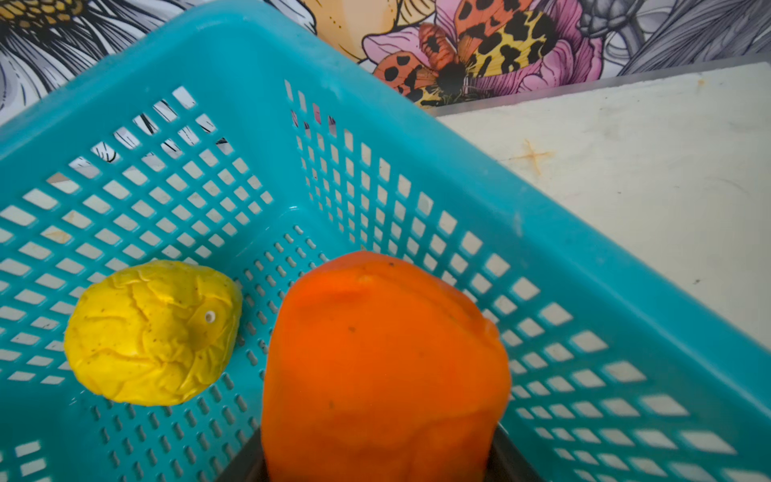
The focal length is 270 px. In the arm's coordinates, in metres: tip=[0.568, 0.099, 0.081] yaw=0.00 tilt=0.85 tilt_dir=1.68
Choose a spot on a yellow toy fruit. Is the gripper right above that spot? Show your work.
Yellow toy fruit: at (153, 322)
Where the gripper would land: (388, 394)
Error right in the picture ≈ -0.097 m
Error up in the picture ≈ 0.031 m
Picture right, in the arm's axes = (cos(yaw), sin(yaw)) = (cos(0.00), sin(0.00)) = (1.000, 0.000)
Picture up, in the arm's axes = (-sin(yaw), cos(yaw)) = (0.000, 1.000)
Move = error right × picture right + error up × picture up = -0.097 × (1.000, 0.000) + 0.031 × (0.000, 1.000) = (-0.097, 0.031) m
New position = tip + move = (0.568, 0.099) + (-0.097, 0.031) = (0.471, 0.130) m
Distance to move = √((-0.097)² + 0.031²) = 0.102 m
Lined up (within 0.02 m)? 0.102 ≥ 0.02, so no
